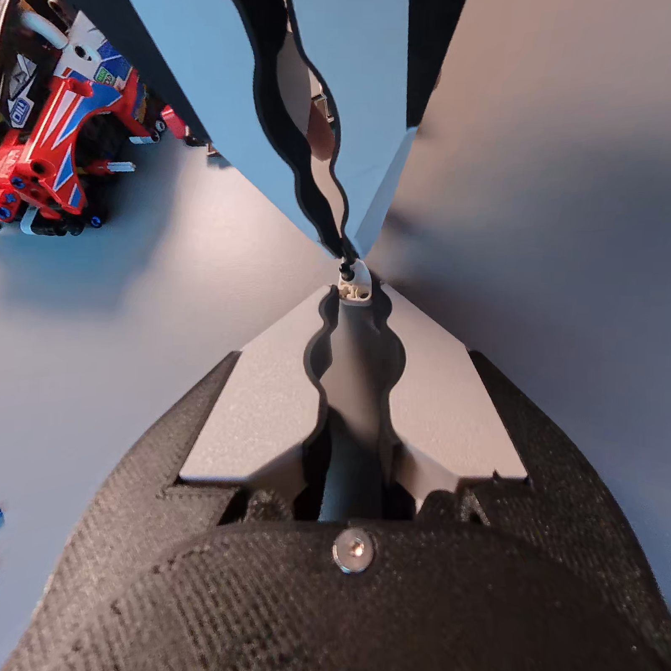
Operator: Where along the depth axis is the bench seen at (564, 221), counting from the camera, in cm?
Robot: 14.1 centimeters
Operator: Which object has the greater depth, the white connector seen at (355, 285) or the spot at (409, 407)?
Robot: the white connector seen at (355, 285)
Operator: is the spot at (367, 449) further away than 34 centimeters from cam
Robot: no
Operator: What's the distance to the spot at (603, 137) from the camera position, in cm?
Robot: 14.4 centimeters
